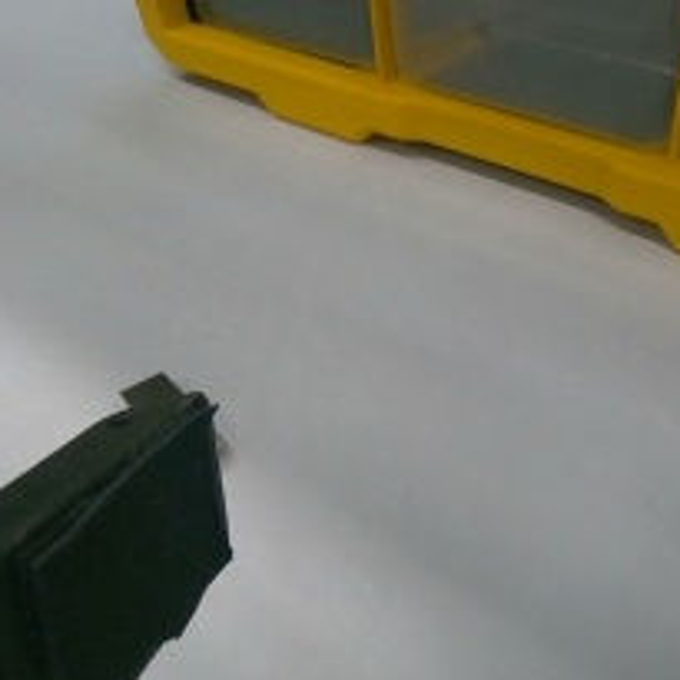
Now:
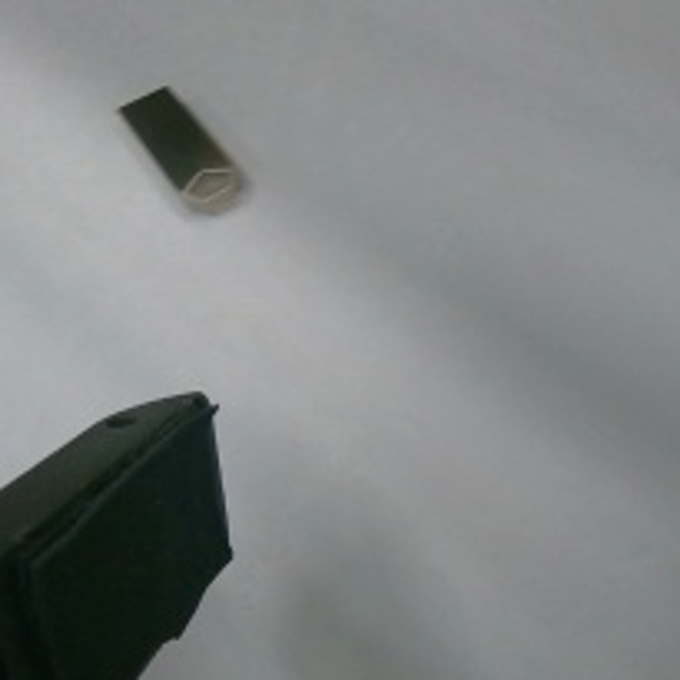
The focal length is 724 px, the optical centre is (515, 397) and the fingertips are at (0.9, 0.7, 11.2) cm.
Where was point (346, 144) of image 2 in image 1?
[315, 416]
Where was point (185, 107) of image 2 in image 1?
[178, 389]
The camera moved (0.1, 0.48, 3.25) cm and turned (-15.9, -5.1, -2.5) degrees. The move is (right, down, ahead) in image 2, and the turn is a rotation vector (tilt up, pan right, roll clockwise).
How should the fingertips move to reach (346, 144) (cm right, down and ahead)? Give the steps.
In image 1: (315, 416)
Lens distortion: small
With the camera's turn undone = (315, 416) rotated by (15.9, 5.1, 2.5) degrees = (382, 205)
Disparity in y = 205 - 144 = 61 px
Pixels from centre = 205 - 397 = -192 px
Depth = (focal length × move down - pixels from centre × move ahead) / disparity = (724 × 0.48 - (-192) × 3.25) / 61 = (347.52 - (-624)) / 61 = 971.52 / 61 = 15.9 cm
Right of the camera = (x - centre x) × depth / focal length = (346 - 515) × 15.9 / 724 = -3.7 cm
Down from the camera = (y - centre y) × depth / focal length = (144 - 397) × 15.9 / 724 = -5.6 cm
Offset = (right, down, depth) - fingertips = (-3.7, -5.6, 15.9) - (0.9, 0.7, 11.2) = (-4.6, -6.3, 4.7) cm
If I closed now, would that point be between the fingertips? no
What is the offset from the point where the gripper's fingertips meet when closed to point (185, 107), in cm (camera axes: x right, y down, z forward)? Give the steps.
In image 1: (178, 389)
Lens distortion: small
With the camera's turn undone = (178, 389) rotated by (15.9, 5.1, 2.5) degrees = (246, 172)
Disparity in y = 172 - 107 = 65 px
Pixels from centre = 172 - 397 = -225 px
Depth = (focal length × move down - pixels from centre × move ahead) / disparity = (724 × 0.48 - (-225) × 3.25) / 65 = (347.52 - (-731.25)) / 65 = 1078.77 / 65 = 16.6 cm
Right of the camera = (x - centre x) × depth / focal length = (185 - 515) × 16.6 / 724 = -7.6 cm
Down from the camera = (y - centre y) × depth / focal length = (107 - 397) × 16.6 / 724 = -6.6 cm
Offset = (right, down, depth) - fingertips = (-7.6, -6.6, 16.6) - (0.9, 0.7, 11.2) = (-8.5, -7.3, 5.4) cm
If I closed now, would that point be between the fingertips? no
